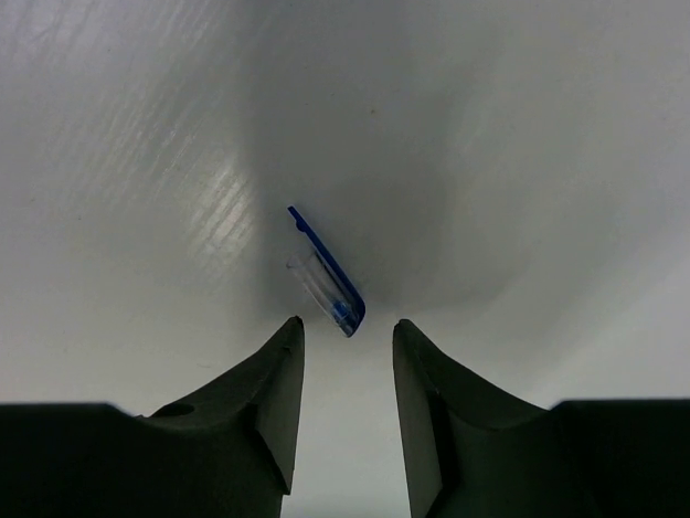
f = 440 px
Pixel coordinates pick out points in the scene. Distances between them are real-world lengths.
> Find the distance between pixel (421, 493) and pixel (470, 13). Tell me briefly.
I'd say 0.115 m.
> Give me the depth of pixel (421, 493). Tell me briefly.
Depth: 0.090 m.
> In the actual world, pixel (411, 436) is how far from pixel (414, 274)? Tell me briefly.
It comes to 0.058 m.
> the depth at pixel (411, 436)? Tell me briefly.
0.106 m.
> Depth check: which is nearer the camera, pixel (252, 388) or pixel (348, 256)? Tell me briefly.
Pixel (252, 388).
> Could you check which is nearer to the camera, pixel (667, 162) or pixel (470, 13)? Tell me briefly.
Pixel (470, 13) is nearer.
